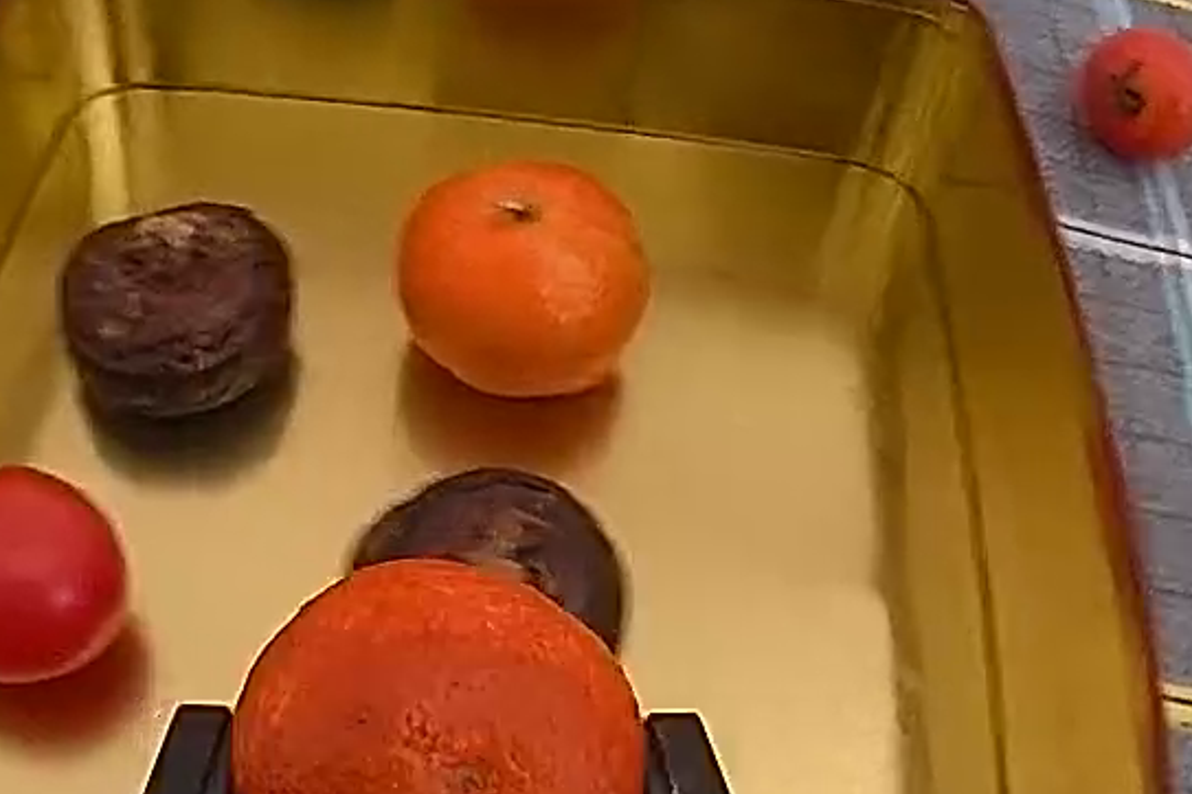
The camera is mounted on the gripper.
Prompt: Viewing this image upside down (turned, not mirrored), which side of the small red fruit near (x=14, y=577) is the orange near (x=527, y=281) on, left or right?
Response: left

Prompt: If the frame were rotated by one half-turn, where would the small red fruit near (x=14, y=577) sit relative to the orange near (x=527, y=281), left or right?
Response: right

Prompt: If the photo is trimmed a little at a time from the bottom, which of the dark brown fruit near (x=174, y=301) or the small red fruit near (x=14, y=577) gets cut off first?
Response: the small red fruit

